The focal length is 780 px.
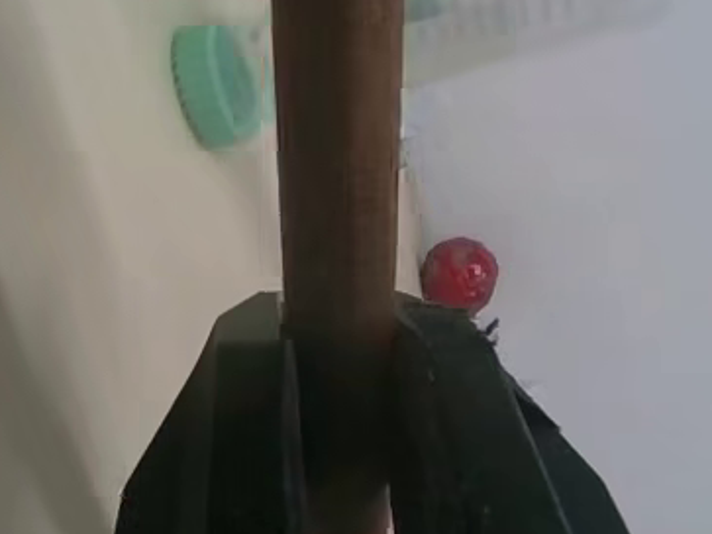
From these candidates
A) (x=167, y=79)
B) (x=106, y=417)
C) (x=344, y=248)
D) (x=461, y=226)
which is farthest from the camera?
(x=461, y=226)

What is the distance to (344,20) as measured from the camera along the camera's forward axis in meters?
0.07

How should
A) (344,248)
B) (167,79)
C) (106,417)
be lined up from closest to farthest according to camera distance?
(344,248), (106,417), (167,79)

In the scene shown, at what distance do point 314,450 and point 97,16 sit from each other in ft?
0.42

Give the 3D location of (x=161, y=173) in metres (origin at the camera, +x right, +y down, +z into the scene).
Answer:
(-0.049, -0.024, 0.192)

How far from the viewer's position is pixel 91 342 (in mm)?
139

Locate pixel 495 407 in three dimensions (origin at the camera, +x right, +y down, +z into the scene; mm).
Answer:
(13, 13, 73)

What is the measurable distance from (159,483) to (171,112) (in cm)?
15.6

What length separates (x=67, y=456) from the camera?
12.3 cm

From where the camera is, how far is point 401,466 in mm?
84

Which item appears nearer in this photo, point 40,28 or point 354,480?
point 354,480

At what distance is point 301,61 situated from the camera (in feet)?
0.24

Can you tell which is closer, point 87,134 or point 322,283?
point 322,283

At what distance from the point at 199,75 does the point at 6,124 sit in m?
0.09

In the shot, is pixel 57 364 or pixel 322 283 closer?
pixel 322 283

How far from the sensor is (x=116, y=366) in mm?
146

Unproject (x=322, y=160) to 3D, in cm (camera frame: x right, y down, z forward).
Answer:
(-0.3, -1.0, 7.6)

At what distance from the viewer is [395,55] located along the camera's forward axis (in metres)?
0.07

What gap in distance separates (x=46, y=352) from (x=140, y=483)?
0.216 feet

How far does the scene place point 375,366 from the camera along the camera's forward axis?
0.08 meters

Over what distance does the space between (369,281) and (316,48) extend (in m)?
0.02

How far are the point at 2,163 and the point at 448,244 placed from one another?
482mm

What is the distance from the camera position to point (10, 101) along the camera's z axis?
5.12 inches
